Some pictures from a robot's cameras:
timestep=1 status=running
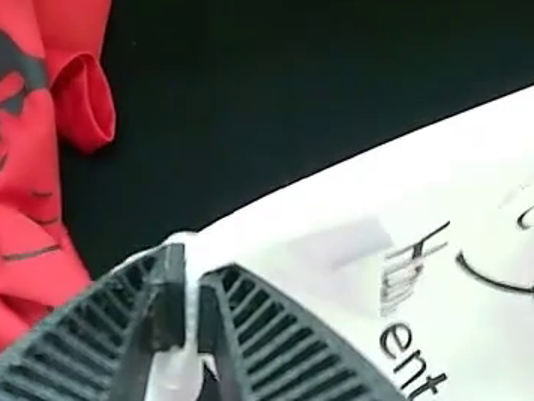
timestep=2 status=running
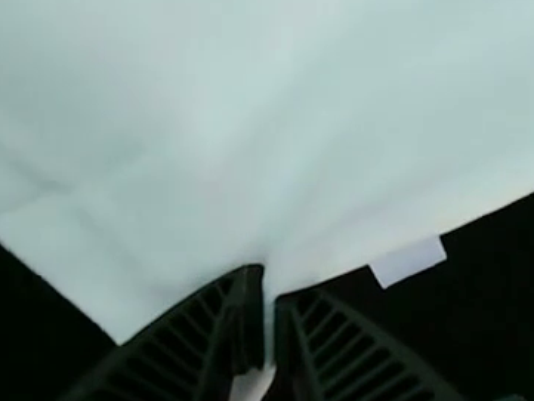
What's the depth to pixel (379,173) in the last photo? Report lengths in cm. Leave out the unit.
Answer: 14.7
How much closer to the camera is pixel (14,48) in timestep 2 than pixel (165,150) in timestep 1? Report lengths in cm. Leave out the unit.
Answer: 14.2
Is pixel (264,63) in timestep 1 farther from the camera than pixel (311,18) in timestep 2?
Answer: Yes
